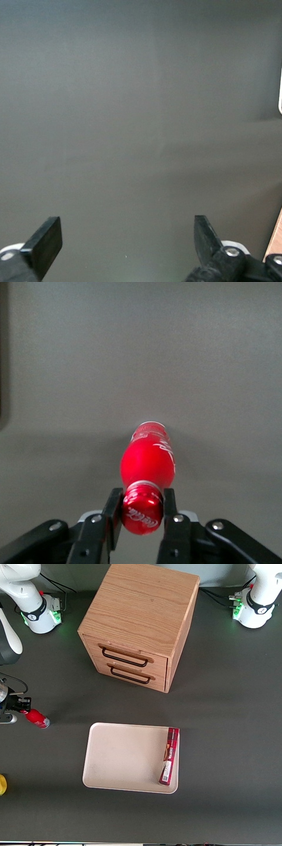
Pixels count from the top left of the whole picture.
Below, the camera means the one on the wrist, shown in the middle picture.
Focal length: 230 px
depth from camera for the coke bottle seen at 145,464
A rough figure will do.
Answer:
Roughly 7 in.
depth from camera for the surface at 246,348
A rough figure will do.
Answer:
Roughly 11 in.
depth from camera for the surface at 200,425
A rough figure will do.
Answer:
Roughly 12 in.
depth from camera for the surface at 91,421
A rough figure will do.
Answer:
Roughly 12 in.
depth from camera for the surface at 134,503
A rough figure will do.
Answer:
Roughly 5 in.
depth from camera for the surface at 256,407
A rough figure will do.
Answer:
Roughly 12 in.
